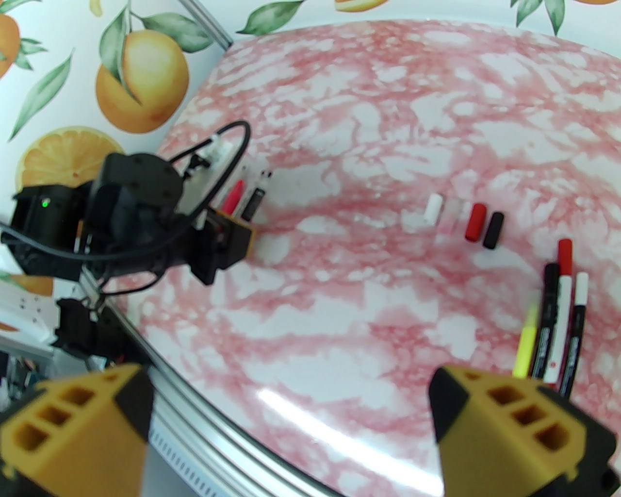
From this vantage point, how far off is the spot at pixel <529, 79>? 30.7cm
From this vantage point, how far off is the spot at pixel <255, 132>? 52.6cm
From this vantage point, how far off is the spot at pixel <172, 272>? 49.0cm
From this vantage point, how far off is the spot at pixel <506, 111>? 31.4cm
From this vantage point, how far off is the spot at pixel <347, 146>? 41.7cm
